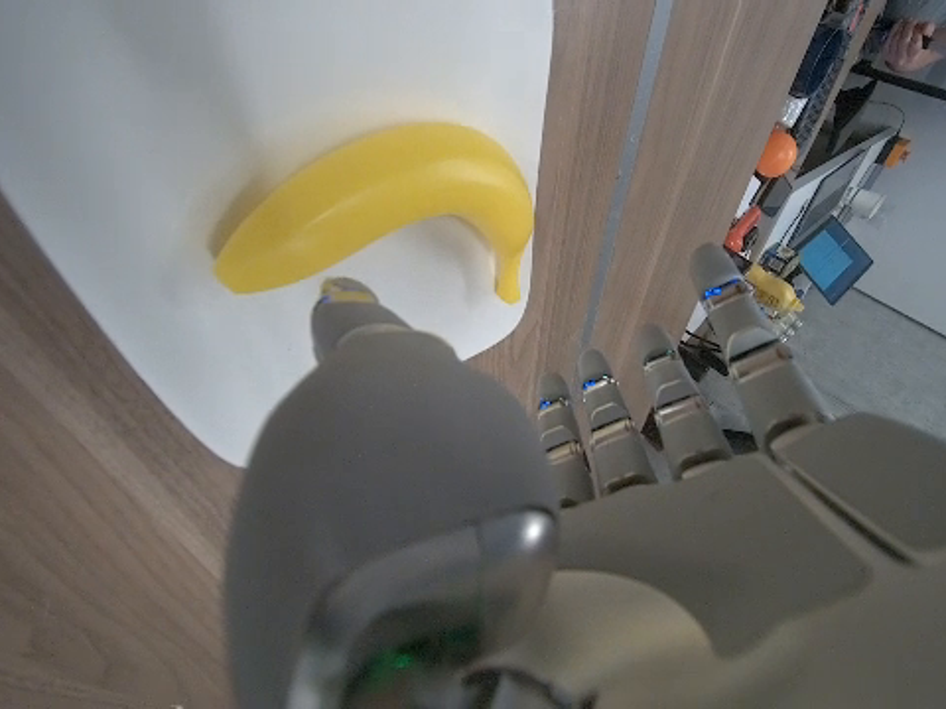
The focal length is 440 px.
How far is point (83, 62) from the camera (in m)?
0.12
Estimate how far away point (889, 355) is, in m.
1.86
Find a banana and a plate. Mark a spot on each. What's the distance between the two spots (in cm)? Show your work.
Banana: at (379, 201), depth ≈ 17.9 cm
Plate: at (129, 119), depth ≈ 12.9 cm
Offset in the image plane ≈ 5.7 cm
Depth offset = 17.9 - 12.9 = 5.0 cm
Straight-line distance = √(offset in the image plane² + depth offset²) = √(5.7² + 5.0²) = 7.6 cm
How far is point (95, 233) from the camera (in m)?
0.14
